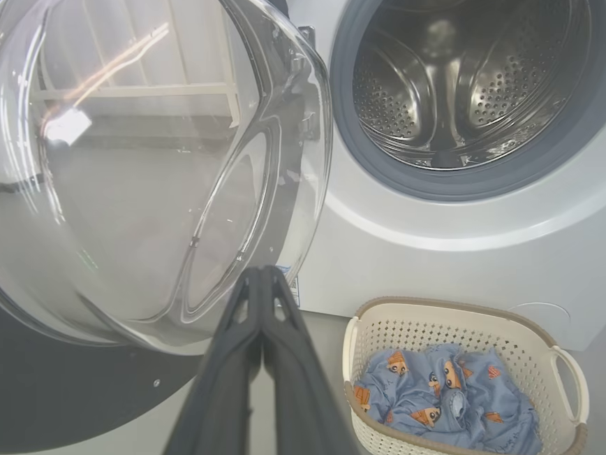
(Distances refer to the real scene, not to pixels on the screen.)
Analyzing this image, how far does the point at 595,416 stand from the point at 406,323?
306 millimetres

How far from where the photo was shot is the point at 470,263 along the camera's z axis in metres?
0.549

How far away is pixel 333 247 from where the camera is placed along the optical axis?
0.584m

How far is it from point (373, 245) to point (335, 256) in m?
0.067

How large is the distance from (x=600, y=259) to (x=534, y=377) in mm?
188

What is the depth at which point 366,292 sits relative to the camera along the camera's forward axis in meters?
0.634

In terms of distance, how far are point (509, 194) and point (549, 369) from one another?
24.3 cm

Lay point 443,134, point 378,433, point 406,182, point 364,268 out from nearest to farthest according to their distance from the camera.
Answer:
point 378,433, point 406,182, point 364,268, point 443,134

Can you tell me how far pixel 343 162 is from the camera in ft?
1.643

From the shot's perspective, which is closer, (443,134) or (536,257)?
(536,257)

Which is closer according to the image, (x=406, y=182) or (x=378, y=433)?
(x=378, y=433)

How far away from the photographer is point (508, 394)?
1.627 feet

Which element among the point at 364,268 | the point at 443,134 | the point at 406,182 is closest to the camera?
the point at 406,182

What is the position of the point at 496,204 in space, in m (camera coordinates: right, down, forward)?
(0.263, -0.032, 0.500)

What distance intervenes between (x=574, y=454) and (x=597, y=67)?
413 millimetres

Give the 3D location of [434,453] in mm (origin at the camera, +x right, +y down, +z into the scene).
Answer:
(150, 259, 416)

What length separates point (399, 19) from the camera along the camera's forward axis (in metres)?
0.629

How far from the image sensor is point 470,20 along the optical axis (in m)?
0.610

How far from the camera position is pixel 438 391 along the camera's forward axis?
52.7 centimetres

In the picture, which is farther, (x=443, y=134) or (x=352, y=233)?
(x=443, y=134)

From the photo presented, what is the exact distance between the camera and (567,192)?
0.464m

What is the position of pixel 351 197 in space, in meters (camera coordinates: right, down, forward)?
(0.072, -0.045, 0.536)

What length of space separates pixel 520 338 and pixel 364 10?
50.1 centimetres
